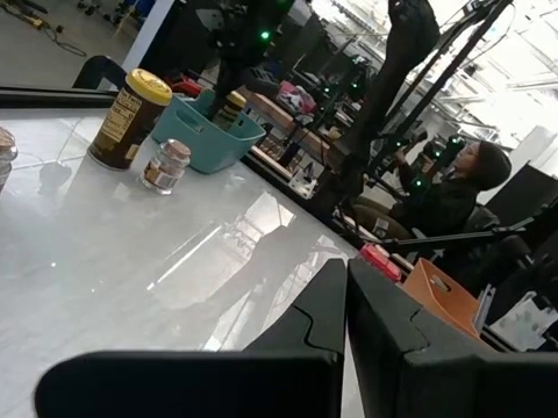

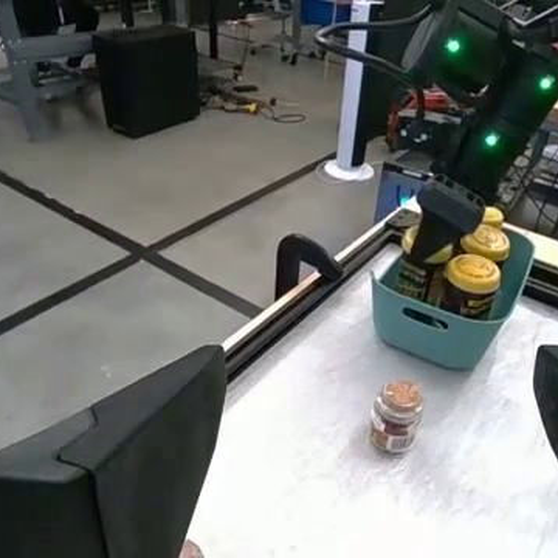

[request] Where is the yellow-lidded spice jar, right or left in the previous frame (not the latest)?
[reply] Left
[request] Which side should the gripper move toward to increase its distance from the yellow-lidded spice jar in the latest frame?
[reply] Left
